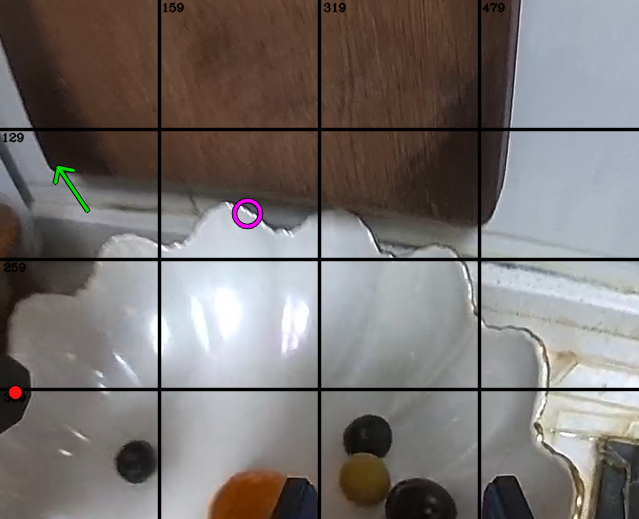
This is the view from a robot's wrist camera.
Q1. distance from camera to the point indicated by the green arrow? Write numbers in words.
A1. three hundred eleven millimetres

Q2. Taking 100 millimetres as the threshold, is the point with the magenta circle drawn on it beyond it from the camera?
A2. yes

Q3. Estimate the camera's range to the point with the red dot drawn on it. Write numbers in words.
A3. one hundred thirty-three millimetres

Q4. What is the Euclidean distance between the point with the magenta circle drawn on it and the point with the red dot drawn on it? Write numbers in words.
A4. one hundred seventy-five millimetres

